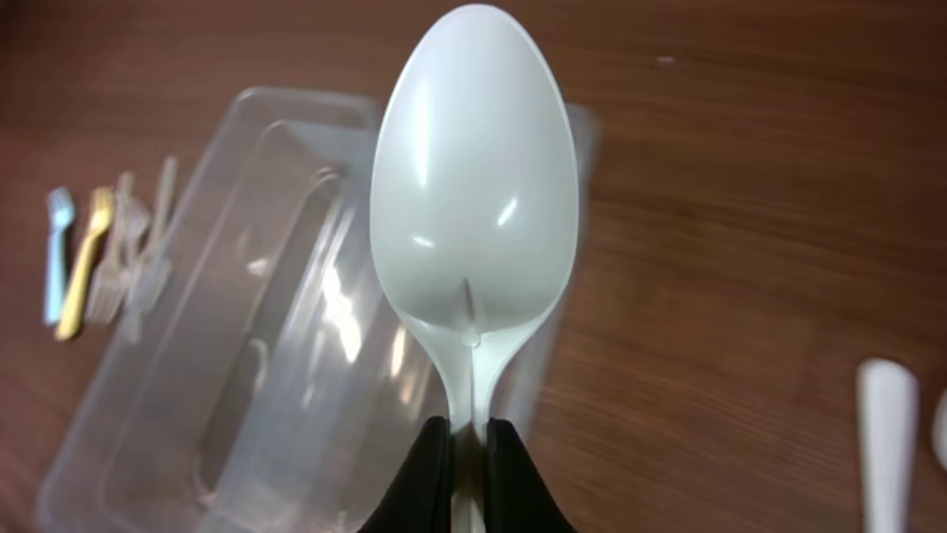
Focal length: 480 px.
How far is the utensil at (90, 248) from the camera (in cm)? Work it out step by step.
Real span ≈ 16.0 cm
Edge pixels: (67, 337), (107, 188)
Apparent span = sqrt((107 - 67)^2 + (337 - 188)^2) = 154 px
Depth = focal length * real span / apparent span = 480 * 16.0 / 154 = 49.9 cm
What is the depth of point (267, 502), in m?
0.349
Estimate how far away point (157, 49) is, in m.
0.567
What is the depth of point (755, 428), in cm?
27.9
